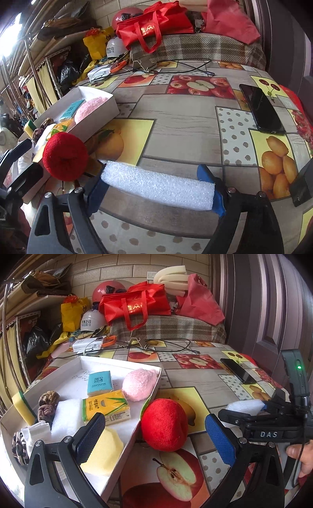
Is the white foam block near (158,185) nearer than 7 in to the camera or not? Yes.
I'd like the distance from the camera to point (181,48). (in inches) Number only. 18.7
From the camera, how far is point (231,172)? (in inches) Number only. 4.6
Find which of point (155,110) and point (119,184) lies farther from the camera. point (155,110)
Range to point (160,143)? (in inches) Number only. 6.5
